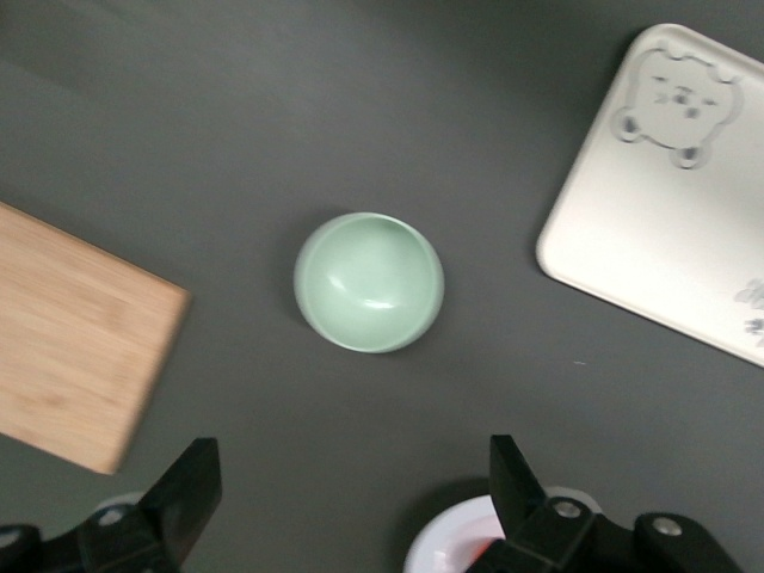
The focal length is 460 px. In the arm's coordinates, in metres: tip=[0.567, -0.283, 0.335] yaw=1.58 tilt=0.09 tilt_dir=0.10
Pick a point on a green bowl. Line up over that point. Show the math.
Green bowl: pixel (367, 271)
Where the gripper would land: (373, 294)
Gap right in the image ≈ -0.006 m
Gap up in the image ≈ 0.025 m
Image right, in the arm's axes = (cos(yaw), sin(yaw)) = (cos(1.58), sin(1.58)) = (-0.009, 1.000)
Image up, in the arm's axes = (-sin(yaw), cos(yaw)) = (-1.000, -0.009)
Move = gap right · image right + gap up · image up = -0.006 · (-0.009, 1.000) + 0.025 · (-1.000, -0.009) = (-0.025, -0.006) m
Target = tip + move = (0.567, -0.283) + (-0.025, -0.006) = (0.542, -0.289) m
Distance to move = √((-0.025)² + (-0.006)²) = 0.026 m
Lined up to begin with (within 0.02 m)? 0.026 ≥ 0.02, so no
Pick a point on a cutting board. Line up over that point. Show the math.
Cutting board: pixel (88, 322)
Where the gripper would land: (373, 294)
Gap right in the image ≈ -0.303 m
Gap up in the image ≈ -0.022 m
Image right, in the arm's axes = (cos(yaw), sin(yaw)) = (cos(1.58), sin(1.58)) = (-0.009, 1.000)
Image up, in the arm's axes = (-sin(yaw), cos(yaw)) = (-1.000, -0.009)
Move = gap right · image right + gap up · image up = -0.303 · (-0.009, 1.000) + (-0.022) · (-1.000, -0.009) = (0.025, -0.303) m
Target = tip + move = (0.567, -0.283) + (0.025, -0.303) = (0.592, -0.586) m
Distance to move = √(0.025² + (-0.303)²) = 0.304 m
Lined up to begin with (within 0.02 m)? 0.304 ≥ 0.02, so no
